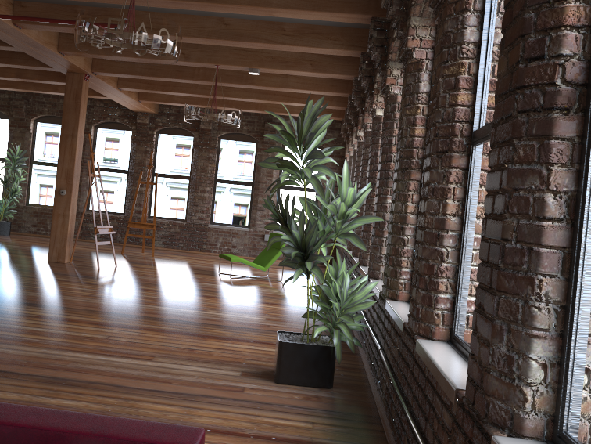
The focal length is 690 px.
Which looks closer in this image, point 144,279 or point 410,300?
point 410,300

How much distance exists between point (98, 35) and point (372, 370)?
10.6 ft

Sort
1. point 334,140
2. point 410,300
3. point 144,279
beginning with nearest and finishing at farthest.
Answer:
point 410,300 < point 144,279 < point 334,140

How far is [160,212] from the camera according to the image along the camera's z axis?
16.0 meters

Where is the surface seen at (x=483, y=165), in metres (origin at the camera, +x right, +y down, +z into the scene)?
(0.85, -0.26, 3.18)

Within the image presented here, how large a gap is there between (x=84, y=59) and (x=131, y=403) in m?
7.74

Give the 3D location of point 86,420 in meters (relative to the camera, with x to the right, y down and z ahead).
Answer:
(-0.61, 0.58, 2.00)

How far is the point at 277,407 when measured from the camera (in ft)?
14.5

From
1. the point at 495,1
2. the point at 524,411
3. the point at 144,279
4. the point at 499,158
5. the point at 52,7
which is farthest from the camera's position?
the point at 144,279

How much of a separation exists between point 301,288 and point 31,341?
5999 millimetres

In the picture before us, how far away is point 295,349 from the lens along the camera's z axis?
5.00 m

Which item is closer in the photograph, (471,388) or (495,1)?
(471,388)

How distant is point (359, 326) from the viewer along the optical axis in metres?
5.13

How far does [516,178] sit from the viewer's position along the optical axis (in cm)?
209

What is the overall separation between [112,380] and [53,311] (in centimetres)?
253

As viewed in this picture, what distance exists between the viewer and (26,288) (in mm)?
8095

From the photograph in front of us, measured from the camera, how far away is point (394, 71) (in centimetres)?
636

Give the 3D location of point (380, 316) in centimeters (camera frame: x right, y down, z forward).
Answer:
(64, 71, 528)

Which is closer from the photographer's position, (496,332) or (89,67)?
(496,332)

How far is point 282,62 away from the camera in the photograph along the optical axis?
30.9 ft

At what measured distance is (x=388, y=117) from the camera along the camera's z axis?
647 cm

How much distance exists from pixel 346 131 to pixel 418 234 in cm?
1023

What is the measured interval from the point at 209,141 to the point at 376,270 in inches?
392
